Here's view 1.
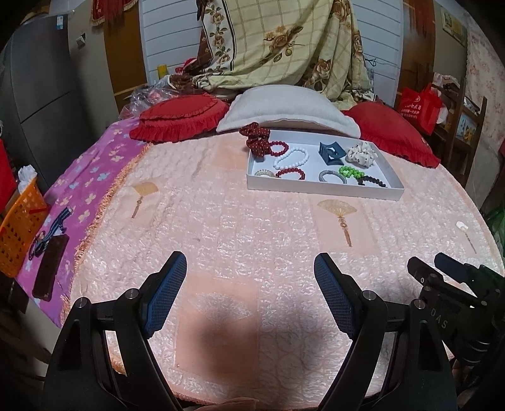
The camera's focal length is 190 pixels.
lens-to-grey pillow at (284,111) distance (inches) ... 20
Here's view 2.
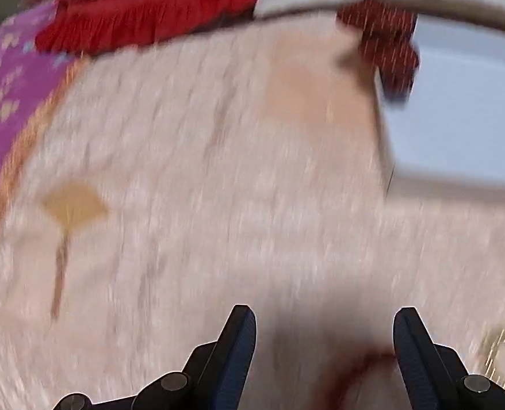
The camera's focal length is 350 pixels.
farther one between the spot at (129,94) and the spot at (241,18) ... spot at (241,18)
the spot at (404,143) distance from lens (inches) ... 9
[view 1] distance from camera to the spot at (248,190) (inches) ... 14
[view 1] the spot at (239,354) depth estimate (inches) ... 7
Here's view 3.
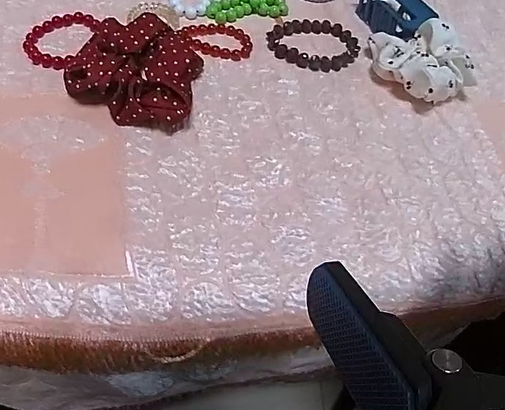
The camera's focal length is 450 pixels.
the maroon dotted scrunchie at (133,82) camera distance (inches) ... 10
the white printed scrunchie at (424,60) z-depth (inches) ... 12
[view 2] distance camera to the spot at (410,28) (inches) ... 10
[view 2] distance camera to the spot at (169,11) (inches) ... 14
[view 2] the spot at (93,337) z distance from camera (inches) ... 7
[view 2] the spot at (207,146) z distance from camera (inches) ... 10
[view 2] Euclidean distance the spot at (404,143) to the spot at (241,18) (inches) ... 10
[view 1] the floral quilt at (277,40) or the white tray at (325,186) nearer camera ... white tray
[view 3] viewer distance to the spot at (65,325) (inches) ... 8
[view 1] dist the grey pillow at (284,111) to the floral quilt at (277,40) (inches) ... 25
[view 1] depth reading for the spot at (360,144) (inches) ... 17
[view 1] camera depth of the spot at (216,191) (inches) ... 14
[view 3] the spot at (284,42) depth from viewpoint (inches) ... 13
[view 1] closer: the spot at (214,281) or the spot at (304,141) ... spot at (214,281)
